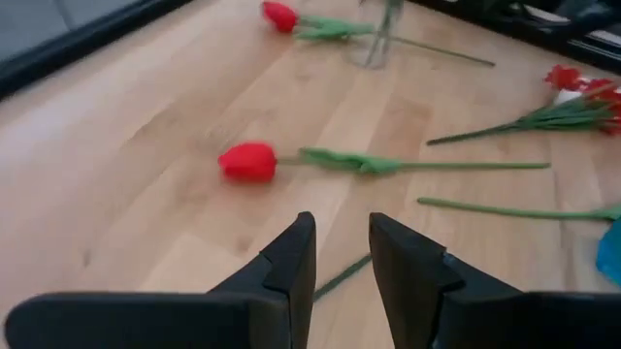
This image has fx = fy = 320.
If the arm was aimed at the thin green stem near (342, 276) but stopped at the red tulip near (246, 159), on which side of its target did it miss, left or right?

left

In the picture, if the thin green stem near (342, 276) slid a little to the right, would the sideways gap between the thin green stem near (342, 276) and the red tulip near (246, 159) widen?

yes

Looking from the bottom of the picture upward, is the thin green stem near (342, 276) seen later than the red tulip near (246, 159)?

no

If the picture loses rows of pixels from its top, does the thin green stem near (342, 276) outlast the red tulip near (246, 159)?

yes

